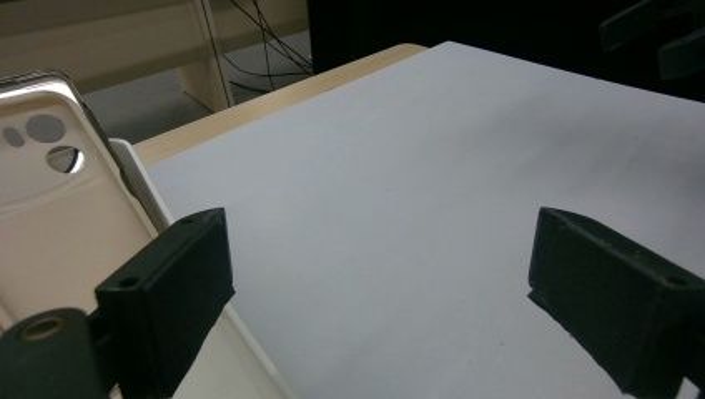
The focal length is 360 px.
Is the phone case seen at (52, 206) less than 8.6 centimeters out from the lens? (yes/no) no
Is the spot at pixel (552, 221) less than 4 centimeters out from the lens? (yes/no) no
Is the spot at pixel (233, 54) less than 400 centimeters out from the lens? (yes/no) yes
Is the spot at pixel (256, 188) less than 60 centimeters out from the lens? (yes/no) yes
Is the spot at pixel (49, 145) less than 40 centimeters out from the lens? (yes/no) yes
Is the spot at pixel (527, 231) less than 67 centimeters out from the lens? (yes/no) yes
